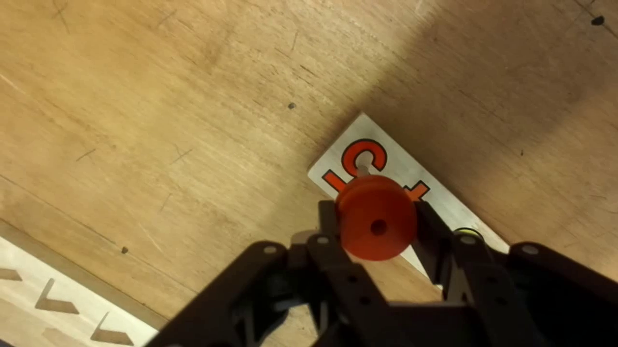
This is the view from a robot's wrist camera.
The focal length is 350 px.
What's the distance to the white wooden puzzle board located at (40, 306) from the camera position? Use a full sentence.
The camera's distance to the white wooden puzzle board located at (40, 306) comes out to 27.5 cm.

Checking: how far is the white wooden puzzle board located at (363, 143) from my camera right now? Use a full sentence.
The camera sees the white wooden puzzle board located at (363, 143) at a depth of 22.5 cm.

